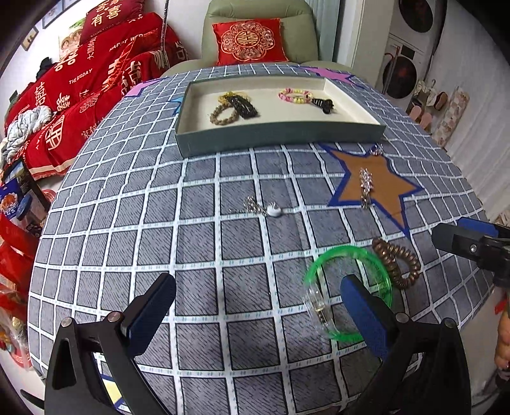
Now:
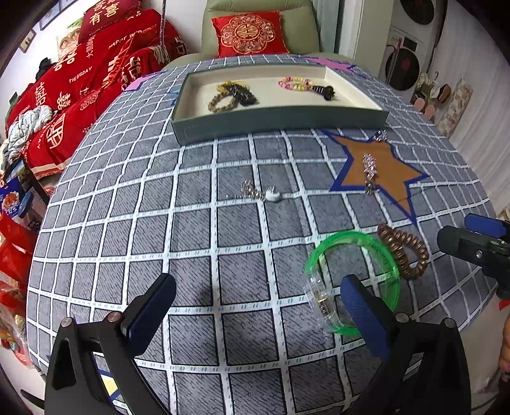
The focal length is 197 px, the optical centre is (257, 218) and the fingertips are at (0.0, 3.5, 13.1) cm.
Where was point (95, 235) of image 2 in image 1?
[99, 244]
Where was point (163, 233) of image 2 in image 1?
[169, 245]
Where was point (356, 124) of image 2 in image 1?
[354, 138]
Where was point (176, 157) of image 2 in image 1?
[179, 170]
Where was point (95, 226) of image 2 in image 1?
[99, 235]
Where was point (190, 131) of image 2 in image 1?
[193, 144]
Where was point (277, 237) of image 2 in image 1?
[278, 250]
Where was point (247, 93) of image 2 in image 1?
[248, 105]
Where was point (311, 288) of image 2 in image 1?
[309, 298]
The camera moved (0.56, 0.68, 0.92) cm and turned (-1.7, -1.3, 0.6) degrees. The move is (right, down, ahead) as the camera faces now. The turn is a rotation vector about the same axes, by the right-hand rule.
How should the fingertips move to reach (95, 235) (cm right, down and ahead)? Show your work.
Match in image 1: (99, 244)
Lens distortion: too large to triangulate
Estimated depth ≈ 15.0 cm
Right of the camera ≈ -16.6 cm
Down from the camera ≈ 1.7 cm
Offset = (right, down, depth) − fingertips = (-16.6, 1.7, 15.0) − (0.0, 3.5, 13.1) = (-16.6, -1.8, 1.9) cm
Between the fingers? no
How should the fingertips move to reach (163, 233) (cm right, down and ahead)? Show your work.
Match in image 1: (169, 245)
Lens distortion: small
With the camera's turn undone = (169, 245) rotated by (1.7, 1.3, -0.6) degrees = (175, 240)
Parallax in x = 175 − 163 = 12 px
Pixels from centre = 175 − 257 = -82 px
Depth = (focal length × move right − pixels from centre × move ahead) ÷ parallax = (197 × 0.56 − (-82) × 0.92) ÷ 12 = (110.32 − (-75.44)) ÷ 12 = 185.76 ÷ 12 = 15.5 cm
Right of the camera ≈ -8.0 cm
Down from the camera ≈ 1.3 cm
Offset = (right, down, depth) − fingertips = (-8.0, 1.3, 15.5) − (0.0, 3.5, 13.1) = (-8.0, -2.2, 2.4) cm
Between the fingers? no
